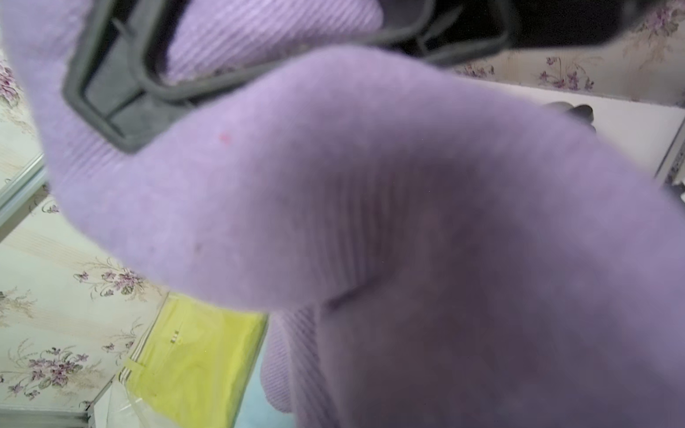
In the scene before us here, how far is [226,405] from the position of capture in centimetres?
49.6

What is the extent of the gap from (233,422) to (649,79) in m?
0.877

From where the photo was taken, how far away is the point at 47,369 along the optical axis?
68.7 cm

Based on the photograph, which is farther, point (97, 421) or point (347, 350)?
point (97, 421)

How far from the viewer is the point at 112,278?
0.700m

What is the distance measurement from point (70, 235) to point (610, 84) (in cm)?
108.2

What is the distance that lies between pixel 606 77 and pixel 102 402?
4.170 ft

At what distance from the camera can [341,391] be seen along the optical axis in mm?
63

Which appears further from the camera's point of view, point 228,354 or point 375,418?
point 228,354

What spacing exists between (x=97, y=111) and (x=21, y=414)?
961mm

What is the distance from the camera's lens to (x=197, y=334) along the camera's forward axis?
1.893 ft

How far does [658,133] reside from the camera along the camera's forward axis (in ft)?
1.403

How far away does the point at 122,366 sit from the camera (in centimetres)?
78.5

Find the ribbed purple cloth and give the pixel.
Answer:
(401, 207)

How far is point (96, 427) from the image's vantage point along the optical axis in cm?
73.3

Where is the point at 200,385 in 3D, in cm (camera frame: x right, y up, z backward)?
(-23.3, -26.5, -53.1)

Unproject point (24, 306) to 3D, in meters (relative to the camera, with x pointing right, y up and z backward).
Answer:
(-0.603, -0.162, -0.623)

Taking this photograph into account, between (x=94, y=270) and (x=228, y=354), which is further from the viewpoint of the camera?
(x=94, y=270)
